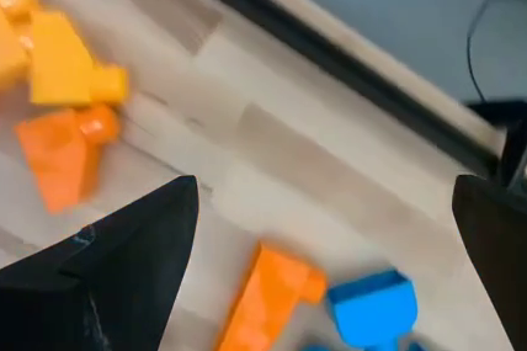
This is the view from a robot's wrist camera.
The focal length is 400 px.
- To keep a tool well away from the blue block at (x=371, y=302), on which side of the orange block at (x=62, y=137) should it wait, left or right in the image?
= left
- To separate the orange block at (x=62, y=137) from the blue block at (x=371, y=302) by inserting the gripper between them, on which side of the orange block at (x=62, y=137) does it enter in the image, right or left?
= right
